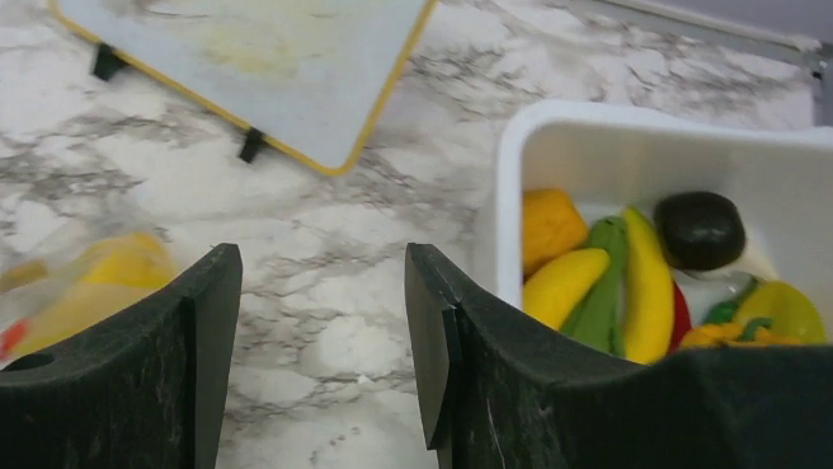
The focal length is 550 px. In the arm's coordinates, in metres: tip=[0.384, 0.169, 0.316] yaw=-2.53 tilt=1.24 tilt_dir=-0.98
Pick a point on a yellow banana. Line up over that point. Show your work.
Yellow banana: pixel (556, 289)
Going straight down, the gripper lands at: (309, 344)
Offset right in the image ≈ 0.166 m
Offset up in the image ≈ 0.029 m
Image right, in the arm's axes = (cos(yaw), sin(yaw)) = (cos(-2.53), sin(-2.53)) = (-0.819, -0.574)
Image up, in the arm's axes = (-sin(yaw), cos(yaw)) = (0.574, -0.819)
Move = offset right × image right + offset up × image up = 0.166 × (-0.819, -0.574) + 0.029 × (0.574, -0.819) = (-0.119, -0.119) m
New position = tip + move = (0.384, 0.169) + (-0.119, -0.119) = (0.265, 0.050) m
Length of the move = √((-0.119)² + (-0.119)²) = 0.168 m
Already lined up (within 0.02 m)? 0.168 ≥ 0.02, so no
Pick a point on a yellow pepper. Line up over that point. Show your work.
Yellow pepper: pixel (702, 333)
Going straight down, the gripper lands at: (309, 344)
Offset right in the image ≈ 0.283 m
Offset up in the image ≈ 0.001 m
Image right, in the arm's axes = (cos(yaw), sin(yaw)) = (cos(-2.53), sin(-2.53)) = (-0.819, -0.574)
Image up, in the arm's axes = (-sin(yaw), cos(yaw)) = (0.574, -0.819)
Move = offset right × image right + offset up × image up = 0.283 × (-0.819, -0.574) + 0.001 × (0.574, -0.819) = (-0.231, -0.163) m
New position = tip + move = (0.384, 0.169) + (-0.231, -0.163) = (0.153, 0.006) m
Length of the move = √((-0.231)² + (-0.163)²) = 0.283 m
Already lined up (within 0.02 m)? 0.283 ≥ 0.02, so no
